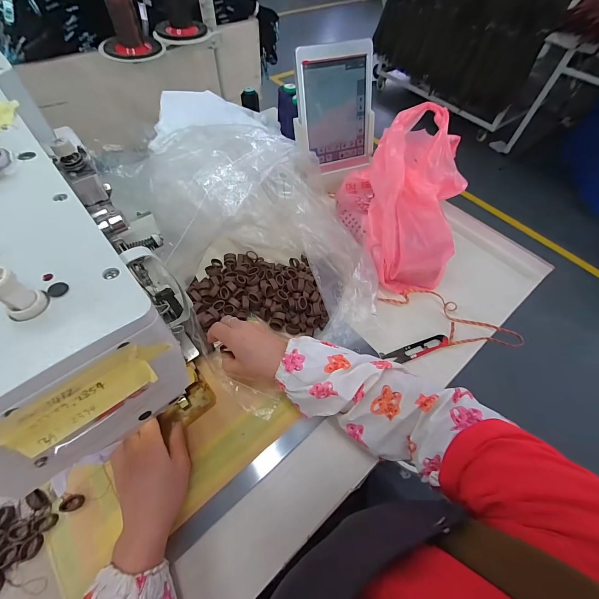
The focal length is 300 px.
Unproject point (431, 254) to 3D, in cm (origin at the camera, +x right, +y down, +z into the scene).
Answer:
(20.3, -6.9, 45.7)

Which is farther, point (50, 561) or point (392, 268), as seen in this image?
point (392, 268)

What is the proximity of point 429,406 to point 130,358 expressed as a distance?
28.3 cm

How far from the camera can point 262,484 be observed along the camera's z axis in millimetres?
352

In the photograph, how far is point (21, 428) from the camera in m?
0.165

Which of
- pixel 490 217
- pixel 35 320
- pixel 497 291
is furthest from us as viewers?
pixel 490 217

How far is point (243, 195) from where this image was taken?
0.397 meters

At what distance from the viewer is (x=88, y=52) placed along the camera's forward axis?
2.238 ft

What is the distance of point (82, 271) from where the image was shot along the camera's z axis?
19.1 centimetres

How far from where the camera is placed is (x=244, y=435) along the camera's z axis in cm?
37.1

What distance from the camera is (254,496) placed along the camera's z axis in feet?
1.133

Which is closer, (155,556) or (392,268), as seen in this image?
(155,556)

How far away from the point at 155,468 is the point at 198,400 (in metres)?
0.104

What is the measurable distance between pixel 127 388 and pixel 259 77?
114.7 centimetres

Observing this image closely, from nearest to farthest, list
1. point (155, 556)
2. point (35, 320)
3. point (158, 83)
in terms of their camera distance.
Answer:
point (35, 320) < point (155, 556) < point (158, 83)

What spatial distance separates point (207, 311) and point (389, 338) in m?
0.282

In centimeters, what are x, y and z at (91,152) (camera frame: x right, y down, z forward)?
(-43.5, -30.7, 62.1)

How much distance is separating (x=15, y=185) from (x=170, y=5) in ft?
2.192

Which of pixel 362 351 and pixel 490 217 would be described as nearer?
pixel 362 351

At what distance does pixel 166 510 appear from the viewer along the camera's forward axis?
0.958 feet

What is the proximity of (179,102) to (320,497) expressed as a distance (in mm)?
743

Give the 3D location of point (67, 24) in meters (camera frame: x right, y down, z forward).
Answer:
(-0.493, -0.585, 0.629)

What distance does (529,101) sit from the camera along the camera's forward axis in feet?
6.603
